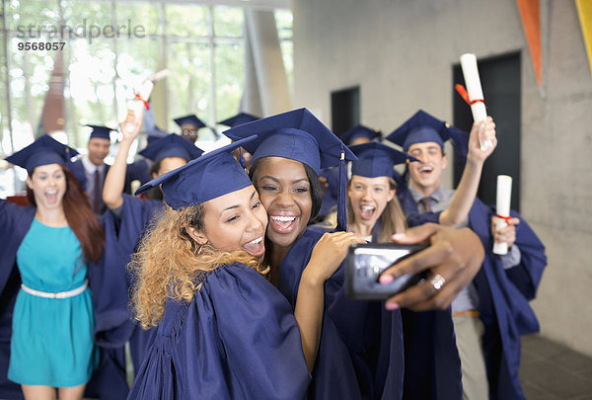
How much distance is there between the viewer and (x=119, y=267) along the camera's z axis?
3316mm

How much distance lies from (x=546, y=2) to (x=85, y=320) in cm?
445

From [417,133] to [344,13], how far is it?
5.53 m

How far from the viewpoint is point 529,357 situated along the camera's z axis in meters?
4.21

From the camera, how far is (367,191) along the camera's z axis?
287 centimetres

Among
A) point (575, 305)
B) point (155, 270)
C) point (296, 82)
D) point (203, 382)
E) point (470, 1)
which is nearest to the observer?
point (203, 382)

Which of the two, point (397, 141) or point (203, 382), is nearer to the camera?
point (203, 382)

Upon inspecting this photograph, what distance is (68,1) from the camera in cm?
1272

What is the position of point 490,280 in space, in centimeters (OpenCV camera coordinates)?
(107, 44, 266)

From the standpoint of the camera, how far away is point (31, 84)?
41.4ft

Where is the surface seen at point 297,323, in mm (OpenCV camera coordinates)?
(4, 346, 1358)

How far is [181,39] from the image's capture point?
13.7 metres

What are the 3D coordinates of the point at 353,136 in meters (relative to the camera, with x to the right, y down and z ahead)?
(0.64, -0.70, 5.36)

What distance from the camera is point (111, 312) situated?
3.30m

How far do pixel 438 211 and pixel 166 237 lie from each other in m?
1.84

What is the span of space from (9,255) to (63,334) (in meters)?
0.64

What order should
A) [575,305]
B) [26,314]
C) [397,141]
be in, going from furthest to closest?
[575,305], [397,141], [26,314]

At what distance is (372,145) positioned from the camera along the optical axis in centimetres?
282

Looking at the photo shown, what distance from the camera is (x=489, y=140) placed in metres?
2.06

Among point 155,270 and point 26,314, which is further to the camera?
point 26,314

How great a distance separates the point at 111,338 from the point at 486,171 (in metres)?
4.07

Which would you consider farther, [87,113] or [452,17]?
[87,113]

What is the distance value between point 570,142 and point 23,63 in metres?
13.0
